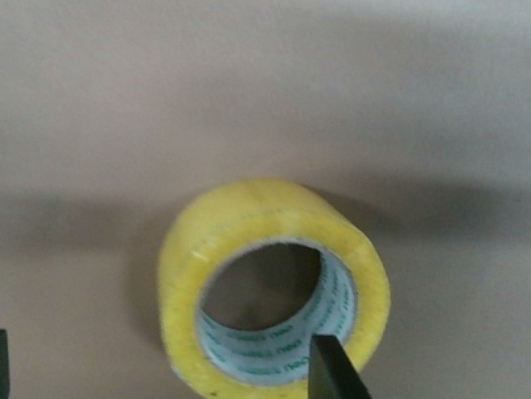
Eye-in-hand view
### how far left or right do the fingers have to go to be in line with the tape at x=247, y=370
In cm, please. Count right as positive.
3.8

